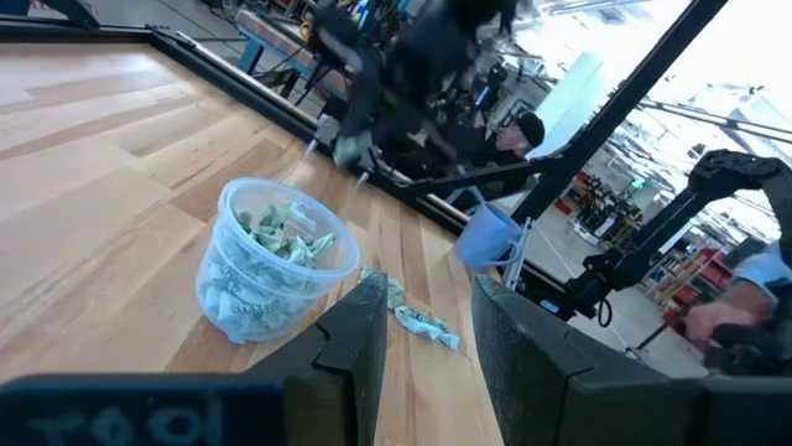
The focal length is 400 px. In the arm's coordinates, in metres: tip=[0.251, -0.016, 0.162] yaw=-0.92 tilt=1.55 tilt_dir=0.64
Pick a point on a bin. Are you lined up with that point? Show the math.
Bin: at (272, 273)
Where the gripper would land, going straight down: below the image
Error right in the image: about -0.043 m
Error up in the image: about 0.125 m
Image right, in the arm's axes = (cos(yaw), sin(yaw)) = (cos(-0.92), sin(-0.92)) = (0.606, -0.796)
Image up, in the arm's axes = (-sin(yaw), cos(yaw)) = (0.796, 0.606)
Move = error right * image right + error up * image up = -0.043 * (0.606, -0.796) + 0.125 * (0.796, 0.606) = (0.073, 0.110) m
Goal = tip + move = (0.251, -0.016) + (0.073, 0.110) = (0.324, 0.094) m
Distance to move = sqrt(0.073^2 + 0.110^2) = 0.132 m
Lined up (within 0.02 m)? 0.132 >= 0.02, so no
